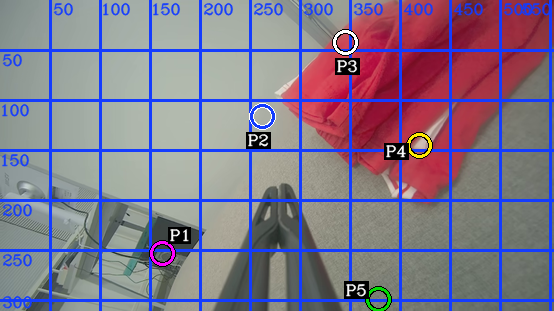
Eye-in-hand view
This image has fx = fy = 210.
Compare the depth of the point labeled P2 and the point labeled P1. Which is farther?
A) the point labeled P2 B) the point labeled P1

B

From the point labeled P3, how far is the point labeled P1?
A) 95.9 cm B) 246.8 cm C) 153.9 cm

C

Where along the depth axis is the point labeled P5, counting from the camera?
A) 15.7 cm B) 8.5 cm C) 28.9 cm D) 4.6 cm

A

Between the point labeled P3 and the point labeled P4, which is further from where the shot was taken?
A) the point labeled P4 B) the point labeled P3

B

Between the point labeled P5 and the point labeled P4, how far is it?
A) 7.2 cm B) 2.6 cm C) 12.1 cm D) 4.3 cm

C

